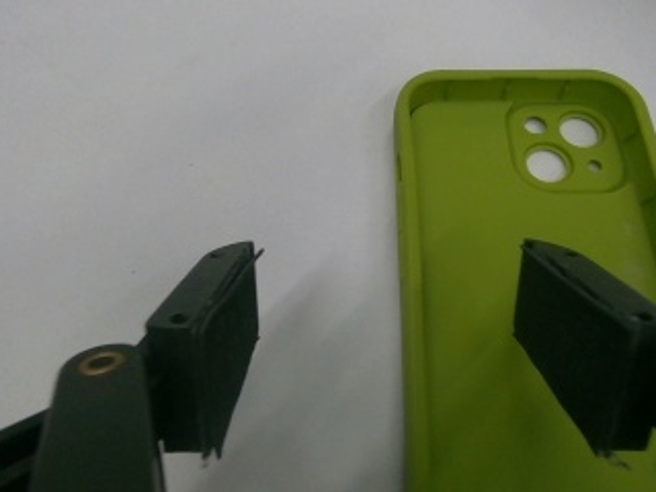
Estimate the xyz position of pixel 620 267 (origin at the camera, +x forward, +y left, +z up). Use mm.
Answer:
(121, -82, -6)

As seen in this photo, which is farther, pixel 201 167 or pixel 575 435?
pixel 201 167

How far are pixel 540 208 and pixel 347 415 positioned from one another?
8.0 cm

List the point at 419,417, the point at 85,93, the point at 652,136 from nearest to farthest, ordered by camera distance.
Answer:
1. the point at 419,417
2. the point at 652,136
3. the point at 85,93

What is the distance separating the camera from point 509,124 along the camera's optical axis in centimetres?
14.1

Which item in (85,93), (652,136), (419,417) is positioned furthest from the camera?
(85,93)

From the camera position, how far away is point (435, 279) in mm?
121

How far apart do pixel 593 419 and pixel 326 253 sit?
0.077 meters

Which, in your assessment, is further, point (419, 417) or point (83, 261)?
point (83, 261)

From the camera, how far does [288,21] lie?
0.554ft

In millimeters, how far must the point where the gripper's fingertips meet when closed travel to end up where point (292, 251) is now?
30

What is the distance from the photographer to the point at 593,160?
0.136 meters

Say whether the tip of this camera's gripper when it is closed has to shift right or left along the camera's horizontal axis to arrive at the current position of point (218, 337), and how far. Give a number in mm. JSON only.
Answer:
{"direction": "left", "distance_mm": 31}

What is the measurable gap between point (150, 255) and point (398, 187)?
0.251 feet

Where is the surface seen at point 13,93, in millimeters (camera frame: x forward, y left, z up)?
(162, 113, 55)

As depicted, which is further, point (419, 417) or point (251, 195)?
point (251, 195)

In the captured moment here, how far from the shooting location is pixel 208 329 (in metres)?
0.068

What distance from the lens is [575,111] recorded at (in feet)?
0.470

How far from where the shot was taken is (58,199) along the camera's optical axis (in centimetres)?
14.3

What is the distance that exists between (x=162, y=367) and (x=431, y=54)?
14.0 centimetres

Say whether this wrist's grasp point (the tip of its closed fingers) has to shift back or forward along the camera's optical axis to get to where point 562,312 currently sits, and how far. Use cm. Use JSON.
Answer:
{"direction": "back", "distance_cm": 3.5}

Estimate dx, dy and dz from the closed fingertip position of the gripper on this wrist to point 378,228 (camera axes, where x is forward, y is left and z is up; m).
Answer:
(0.018, -0.001, 0.012)

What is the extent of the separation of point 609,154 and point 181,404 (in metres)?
0.140

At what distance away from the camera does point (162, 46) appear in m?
0.167

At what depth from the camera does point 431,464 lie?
10.5 cm

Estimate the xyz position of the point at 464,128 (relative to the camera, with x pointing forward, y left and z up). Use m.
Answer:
(0.140, -0.044, 0.038)

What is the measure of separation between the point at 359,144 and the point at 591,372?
0.096 meters
